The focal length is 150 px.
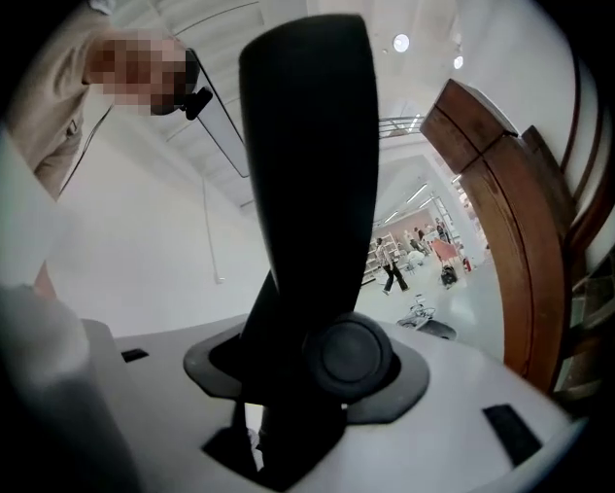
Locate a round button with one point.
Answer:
(352, 353)

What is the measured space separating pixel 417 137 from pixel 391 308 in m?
3.65

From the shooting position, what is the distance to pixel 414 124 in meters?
2.50

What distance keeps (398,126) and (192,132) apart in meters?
4.05

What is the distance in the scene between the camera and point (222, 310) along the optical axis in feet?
3.48

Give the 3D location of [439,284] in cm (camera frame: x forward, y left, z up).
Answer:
(249.4, -287.3, -83.4)

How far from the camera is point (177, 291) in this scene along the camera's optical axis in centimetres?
71.7

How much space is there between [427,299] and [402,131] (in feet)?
12.21

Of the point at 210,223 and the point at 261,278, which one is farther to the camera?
the point at 261,278

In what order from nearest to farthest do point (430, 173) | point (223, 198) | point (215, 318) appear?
point (215, 318), point (223, 198), point (430, 173)

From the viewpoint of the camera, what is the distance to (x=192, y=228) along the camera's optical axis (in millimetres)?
1078

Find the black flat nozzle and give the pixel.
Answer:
(308, 164)

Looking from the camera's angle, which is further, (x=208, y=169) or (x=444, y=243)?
(x=444, y=243)

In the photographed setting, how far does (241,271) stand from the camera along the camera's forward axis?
5.461 ft

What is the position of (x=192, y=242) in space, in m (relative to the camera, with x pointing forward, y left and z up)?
(1.025, 0.943, 0.030)

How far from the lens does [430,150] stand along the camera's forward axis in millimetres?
2145

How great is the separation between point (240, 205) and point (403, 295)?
4.00m

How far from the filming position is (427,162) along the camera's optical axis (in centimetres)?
217.3

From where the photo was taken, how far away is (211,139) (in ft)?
3.70
